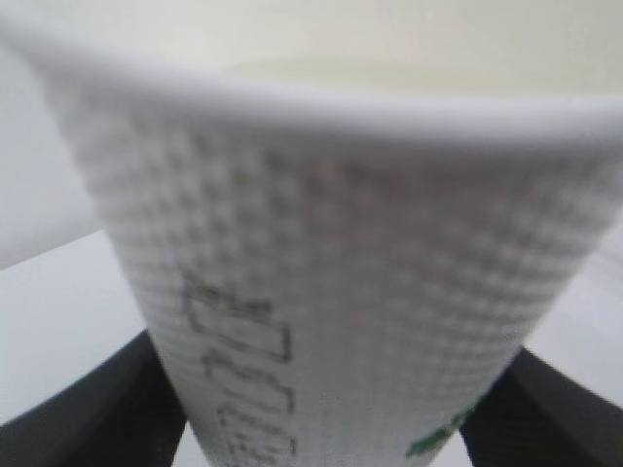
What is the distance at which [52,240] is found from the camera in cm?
34.7

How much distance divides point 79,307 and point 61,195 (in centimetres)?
8.9

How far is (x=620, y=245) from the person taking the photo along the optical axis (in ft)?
1.171

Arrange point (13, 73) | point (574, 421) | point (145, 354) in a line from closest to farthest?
point (574, 421)
point (145, 354)
point (13, 73)

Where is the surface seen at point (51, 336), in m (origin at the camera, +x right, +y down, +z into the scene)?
(-0.147, 0.067, 0.272)

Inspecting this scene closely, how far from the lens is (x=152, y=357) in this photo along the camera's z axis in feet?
0.295

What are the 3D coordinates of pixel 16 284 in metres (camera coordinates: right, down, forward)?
(-0.185, 0.042, 0.303)

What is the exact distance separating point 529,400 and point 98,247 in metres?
0.314

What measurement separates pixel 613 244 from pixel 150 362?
14.56 inches

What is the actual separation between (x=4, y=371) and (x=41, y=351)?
0.019m

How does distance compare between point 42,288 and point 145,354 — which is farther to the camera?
point 42,288

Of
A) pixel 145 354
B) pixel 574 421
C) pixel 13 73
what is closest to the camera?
pixel 574 421

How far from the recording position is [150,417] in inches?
3.46

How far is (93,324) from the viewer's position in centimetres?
27.9

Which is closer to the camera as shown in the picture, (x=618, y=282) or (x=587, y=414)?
(x=587, y=414)

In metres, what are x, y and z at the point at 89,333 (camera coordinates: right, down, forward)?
(-0.126, 0.066, 0.274)

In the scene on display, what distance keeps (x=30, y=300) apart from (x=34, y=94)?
123mm

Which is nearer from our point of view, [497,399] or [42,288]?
[497,399]

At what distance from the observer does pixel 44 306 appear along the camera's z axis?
0.289 meters

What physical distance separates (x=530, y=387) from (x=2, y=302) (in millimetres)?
307

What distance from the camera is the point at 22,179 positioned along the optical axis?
31.1 centimetres

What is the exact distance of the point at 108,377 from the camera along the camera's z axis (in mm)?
83

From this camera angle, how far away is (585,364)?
27.1 centimetres
